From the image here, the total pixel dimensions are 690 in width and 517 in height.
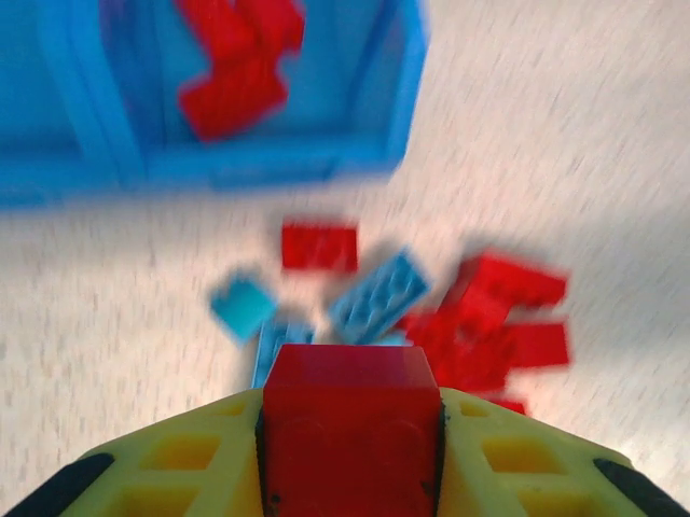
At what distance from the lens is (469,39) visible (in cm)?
33.6

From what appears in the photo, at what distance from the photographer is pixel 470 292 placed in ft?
0.859

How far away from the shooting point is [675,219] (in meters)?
0.339

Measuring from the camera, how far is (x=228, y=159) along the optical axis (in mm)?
224

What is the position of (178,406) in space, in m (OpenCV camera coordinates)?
(-0.099, 0.088, 0.248)

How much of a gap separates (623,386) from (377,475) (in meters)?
0.307

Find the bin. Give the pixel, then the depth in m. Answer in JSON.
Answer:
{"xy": [270, 167], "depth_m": 0.230}

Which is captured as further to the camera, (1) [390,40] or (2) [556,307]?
(2) [556,307]

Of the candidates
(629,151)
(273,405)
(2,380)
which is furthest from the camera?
(629,151)

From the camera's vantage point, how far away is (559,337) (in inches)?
10.50

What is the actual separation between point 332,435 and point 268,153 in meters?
0.183

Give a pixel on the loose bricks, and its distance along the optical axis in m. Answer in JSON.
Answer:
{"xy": [458, 343], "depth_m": 0.264}

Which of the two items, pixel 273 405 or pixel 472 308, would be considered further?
pixel 472 308

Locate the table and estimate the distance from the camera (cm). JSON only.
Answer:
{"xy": [561, 129], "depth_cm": 33.6}

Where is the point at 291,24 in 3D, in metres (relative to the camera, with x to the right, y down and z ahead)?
(-0.035, -0.153, 0.273)

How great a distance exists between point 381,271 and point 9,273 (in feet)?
0.726

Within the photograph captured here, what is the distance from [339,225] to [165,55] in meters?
0.168

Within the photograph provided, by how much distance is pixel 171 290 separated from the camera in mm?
259

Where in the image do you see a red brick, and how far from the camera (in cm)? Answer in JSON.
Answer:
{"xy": [347, 377], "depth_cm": 7.7}

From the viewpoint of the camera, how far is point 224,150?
0.739ft

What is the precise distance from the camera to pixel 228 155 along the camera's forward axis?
22.5 cm
